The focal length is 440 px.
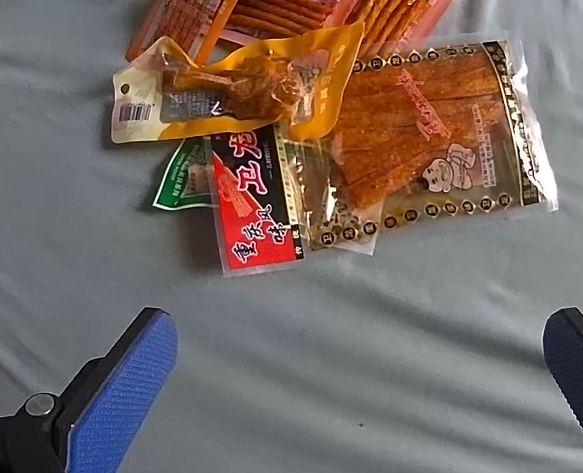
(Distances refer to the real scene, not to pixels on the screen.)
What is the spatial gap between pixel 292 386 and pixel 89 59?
1.013ft

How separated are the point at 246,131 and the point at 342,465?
0.260 m

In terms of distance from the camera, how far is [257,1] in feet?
0.999

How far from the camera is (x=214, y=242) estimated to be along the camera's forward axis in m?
0.315

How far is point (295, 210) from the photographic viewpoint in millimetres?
307

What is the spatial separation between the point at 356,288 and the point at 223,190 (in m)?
0.115

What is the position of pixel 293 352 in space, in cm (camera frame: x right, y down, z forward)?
(0.0, 8.4, 31.1)

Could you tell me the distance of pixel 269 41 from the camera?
0.293m

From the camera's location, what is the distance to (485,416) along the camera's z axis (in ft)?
0.979

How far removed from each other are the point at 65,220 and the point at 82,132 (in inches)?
2.82

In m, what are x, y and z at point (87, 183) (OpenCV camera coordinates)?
(-0.164, -0.037, 0.322)

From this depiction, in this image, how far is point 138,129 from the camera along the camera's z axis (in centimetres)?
30.8

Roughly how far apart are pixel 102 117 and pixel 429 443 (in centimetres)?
36.2

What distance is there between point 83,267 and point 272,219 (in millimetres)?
158

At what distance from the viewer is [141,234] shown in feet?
1.045

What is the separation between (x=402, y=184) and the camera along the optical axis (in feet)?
0.995

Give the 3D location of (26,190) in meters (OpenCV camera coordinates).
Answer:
(-0.229, -0.031, 0.325)

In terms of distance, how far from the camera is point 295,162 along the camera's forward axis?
0.308 metres
